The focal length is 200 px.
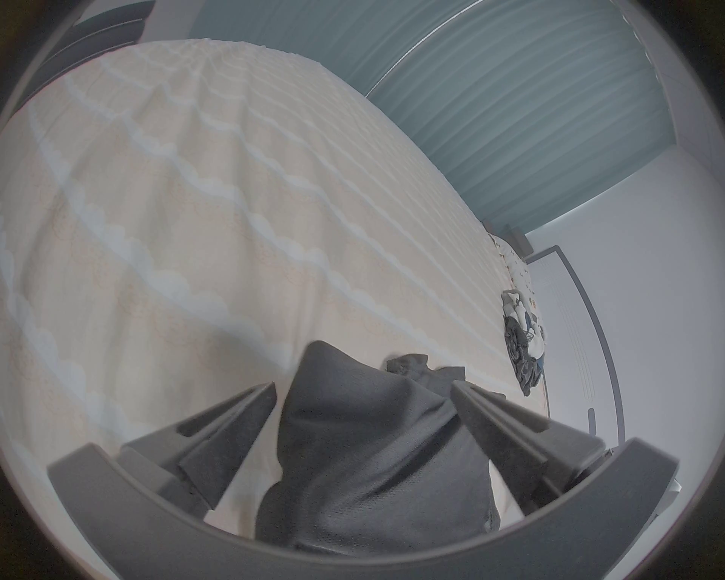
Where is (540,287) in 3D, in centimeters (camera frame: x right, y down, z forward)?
(128.6, -1.6, 110.7)

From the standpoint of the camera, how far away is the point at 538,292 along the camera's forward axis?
3.630ft

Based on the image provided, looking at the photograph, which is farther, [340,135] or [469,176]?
[469,176]

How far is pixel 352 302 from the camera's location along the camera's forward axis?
16.7 centimetres

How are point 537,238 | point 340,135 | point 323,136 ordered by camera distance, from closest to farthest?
1. point 323,136
2. point 340,135
3. point 537,238

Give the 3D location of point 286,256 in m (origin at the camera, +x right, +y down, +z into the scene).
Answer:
(-0.056, -0.025, 0.140)

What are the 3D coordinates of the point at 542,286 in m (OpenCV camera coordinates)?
(1.299, -0.027, 1.096)

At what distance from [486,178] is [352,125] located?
1.326m

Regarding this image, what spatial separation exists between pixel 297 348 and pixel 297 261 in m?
0.065

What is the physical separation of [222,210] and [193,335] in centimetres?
8.8

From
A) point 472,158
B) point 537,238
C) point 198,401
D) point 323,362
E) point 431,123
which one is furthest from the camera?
point 537,238

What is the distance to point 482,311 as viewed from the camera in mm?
409

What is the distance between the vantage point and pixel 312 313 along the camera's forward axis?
0.450 ft

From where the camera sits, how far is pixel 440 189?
68.0cm

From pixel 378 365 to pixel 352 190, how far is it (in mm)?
211

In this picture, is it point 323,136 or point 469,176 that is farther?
point 469,176

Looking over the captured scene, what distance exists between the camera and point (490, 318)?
0.442 meters

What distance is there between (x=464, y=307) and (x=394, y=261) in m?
0.196

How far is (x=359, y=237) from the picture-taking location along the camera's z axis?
209 millimetres

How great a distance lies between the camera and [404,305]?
0.708 ft

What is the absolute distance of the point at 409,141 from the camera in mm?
804

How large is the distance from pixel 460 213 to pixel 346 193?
27.33 inches

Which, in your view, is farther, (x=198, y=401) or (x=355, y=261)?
(x=355, y=261)
